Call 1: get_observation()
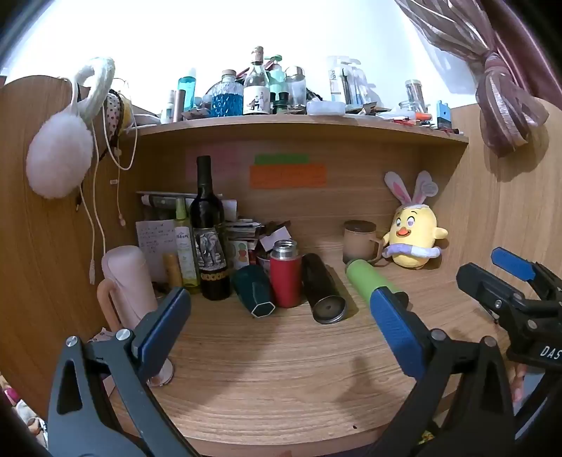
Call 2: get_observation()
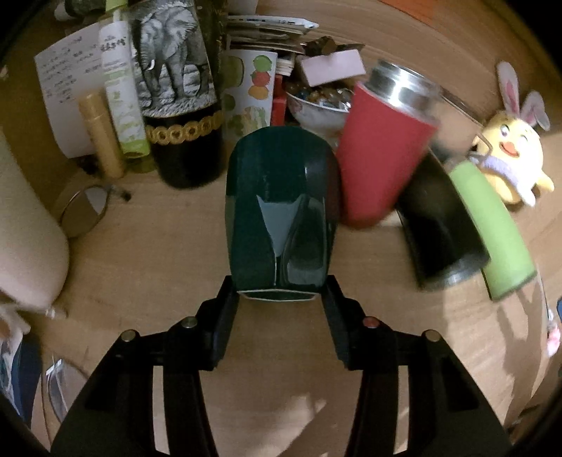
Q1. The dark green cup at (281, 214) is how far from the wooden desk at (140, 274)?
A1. approx 114 millimetres

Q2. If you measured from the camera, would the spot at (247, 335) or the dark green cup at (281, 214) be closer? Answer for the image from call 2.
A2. The dark green cup at (281, 214), it seems.

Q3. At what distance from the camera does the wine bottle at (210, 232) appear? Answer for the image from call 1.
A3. It's about 389 millimetres away.

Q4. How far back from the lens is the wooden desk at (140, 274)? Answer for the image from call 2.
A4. It's 129 millimetres away.

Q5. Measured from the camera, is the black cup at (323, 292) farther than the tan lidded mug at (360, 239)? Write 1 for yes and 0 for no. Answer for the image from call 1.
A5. 0

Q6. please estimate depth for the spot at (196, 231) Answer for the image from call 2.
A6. Looks like 156 millimetres.

